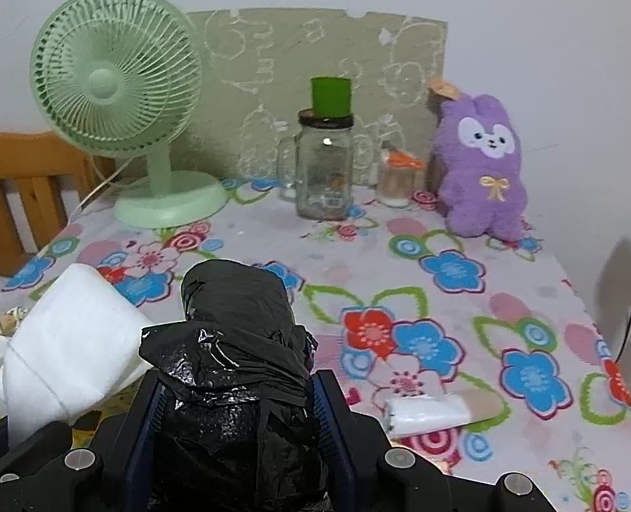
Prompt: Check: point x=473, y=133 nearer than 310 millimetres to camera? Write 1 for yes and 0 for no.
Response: 0

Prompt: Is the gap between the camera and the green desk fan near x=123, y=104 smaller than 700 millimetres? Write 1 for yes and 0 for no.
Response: 1

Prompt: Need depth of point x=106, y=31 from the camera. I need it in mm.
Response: 342 millimetres

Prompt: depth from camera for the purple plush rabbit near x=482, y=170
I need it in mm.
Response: 513 millimetres

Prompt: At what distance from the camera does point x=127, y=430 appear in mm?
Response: 77 millimetres

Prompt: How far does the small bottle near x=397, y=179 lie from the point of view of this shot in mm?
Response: 573 millimetres

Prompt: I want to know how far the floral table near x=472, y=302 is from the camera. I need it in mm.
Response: 414 millimetres

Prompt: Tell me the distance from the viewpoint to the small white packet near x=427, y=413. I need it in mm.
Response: 273 millimetres

